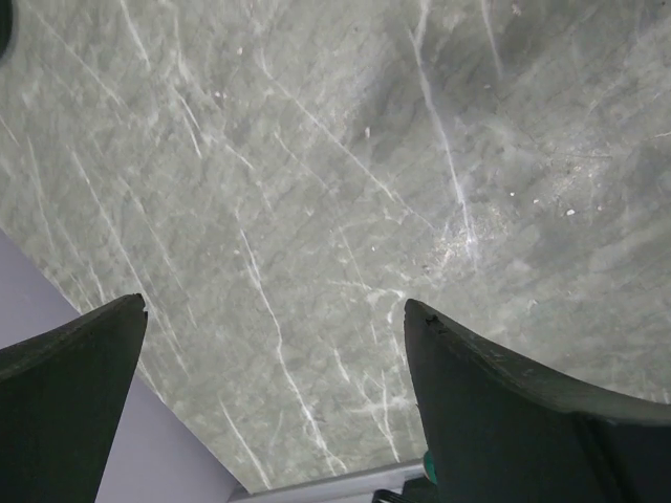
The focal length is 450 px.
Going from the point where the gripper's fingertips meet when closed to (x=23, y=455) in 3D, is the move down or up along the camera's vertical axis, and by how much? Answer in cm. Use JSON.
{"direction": "down", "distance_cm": 2.0}

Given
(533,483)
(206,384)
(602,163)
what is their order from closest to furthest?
(533,483) < (602,163) < (206,384)

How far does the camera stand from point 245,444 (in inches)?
15.09

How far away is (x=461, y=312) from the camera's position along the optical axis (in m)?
0.254

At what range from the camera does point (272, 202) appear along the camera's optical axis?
260 mm

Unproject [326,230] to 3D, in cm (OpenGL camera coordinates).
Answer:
(-0.6, 1.2, -25.7)

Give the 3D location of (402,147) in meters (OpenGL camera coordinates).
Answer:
(0.031, 0.050, -0.223)

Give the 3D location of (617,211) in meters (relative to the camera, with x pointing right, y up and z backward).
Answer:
(0.122, 0.018, -0.208)

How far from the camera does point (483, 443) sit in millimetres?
91

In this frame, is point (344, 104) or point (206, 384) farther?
point (206, 384)

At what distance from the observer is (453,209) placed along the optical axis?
0.753ft

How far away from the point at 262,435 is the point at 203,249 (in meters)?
0.173

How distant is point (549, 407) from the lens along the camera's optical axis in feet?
0.229

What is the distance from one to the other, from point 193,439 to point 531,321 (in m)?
0.330

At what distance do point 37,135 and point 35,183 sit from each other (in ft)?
0.135

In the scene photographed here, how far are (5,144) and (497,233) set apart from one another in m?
0.334

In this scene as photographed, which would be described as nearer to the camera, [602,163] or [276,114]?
[602,163]

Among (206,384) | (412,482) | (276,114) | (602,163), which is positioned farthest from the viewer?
(206,384)

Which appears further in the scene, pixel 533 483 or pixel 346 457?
pixel 346 457

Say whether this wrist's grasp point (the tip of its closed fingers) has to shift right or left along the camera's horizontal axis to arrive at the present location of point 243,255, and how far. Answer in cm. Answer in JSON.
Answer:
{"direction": "left", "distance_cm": 3.8}

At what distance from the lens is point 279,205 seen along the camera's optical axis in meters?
0.259

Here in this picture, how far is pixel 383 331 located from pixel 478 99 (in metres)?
0.142

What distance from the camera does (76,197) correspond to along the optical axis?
0.307m

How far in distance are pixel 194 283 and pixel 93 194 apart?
94mm

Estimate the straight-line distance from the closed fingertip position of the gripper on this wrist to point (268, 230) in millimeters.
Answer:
127

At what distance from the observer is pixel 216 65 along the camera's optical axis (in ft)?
0.756

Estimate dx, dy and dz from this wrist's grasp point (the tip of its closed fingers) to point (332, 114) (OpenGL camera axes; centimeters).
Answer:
(1.9, 8.6, -7.8)
